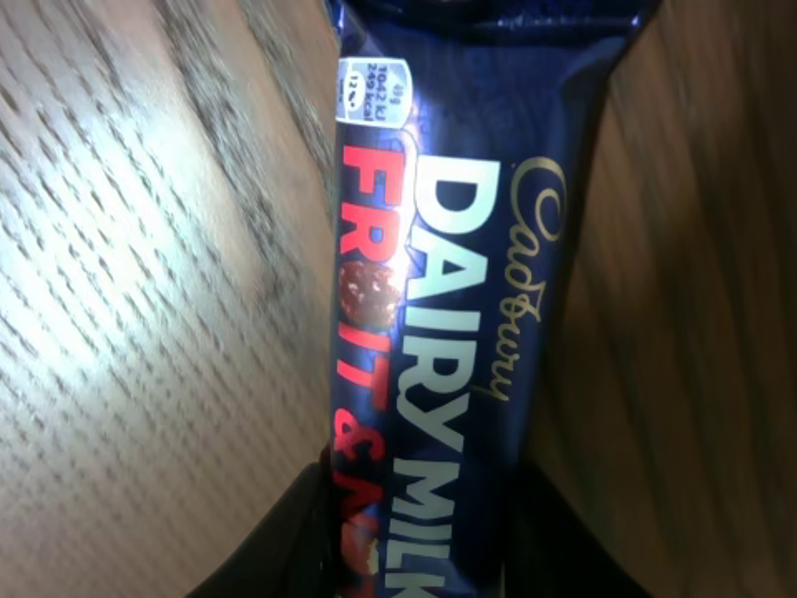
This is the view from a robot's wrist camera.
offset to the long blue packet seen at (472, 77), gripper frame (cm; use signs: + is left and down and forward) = -0.8, -6.8, -0.1
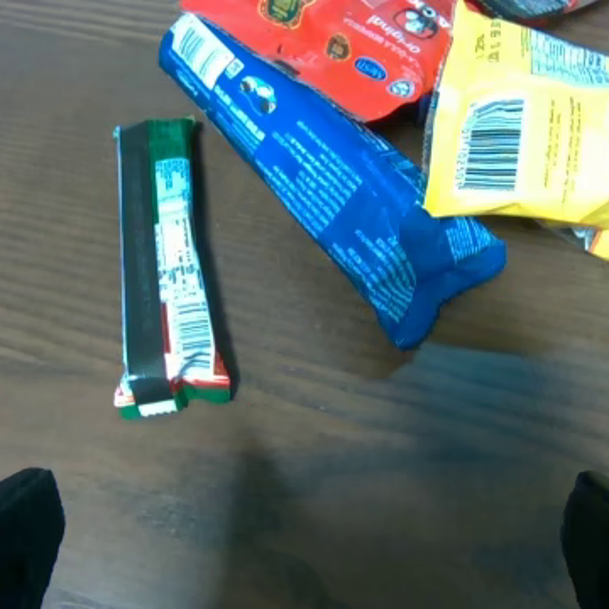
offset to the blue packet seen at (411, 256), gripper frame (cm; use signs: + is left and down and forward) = -3.6, -0.6, 10.3
